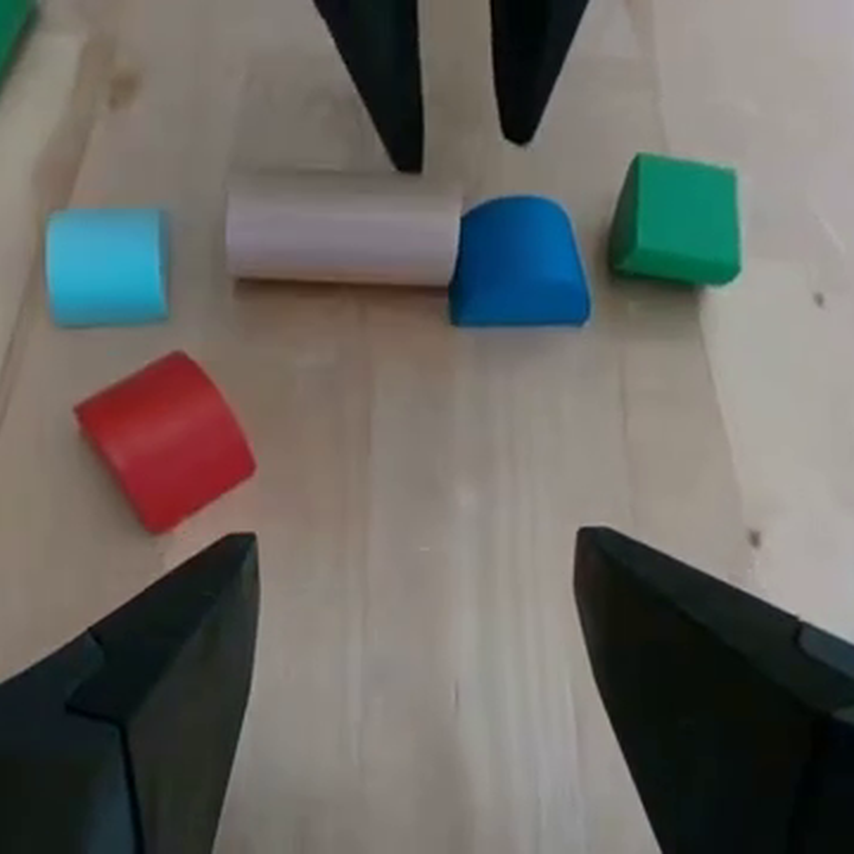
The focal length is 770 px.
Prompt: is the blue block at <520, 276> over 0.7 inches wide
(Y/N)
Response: Y

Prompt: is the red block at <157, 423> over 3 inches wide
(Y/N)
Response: N

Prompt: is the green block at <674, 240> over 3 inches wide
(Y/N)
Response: N

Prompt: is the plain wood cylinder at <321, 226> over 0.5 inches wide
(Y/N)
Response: Y

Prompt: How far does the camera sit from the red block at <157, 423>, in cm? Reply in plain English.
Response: The red block at <157, 423> sits 17.3 centimetres from the camera.

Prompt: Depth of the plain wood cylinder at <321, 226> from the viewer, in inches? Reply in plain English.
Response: The estimated depth of the plain wood cylinder at <321, 226> from the camera is 8.0 inches.

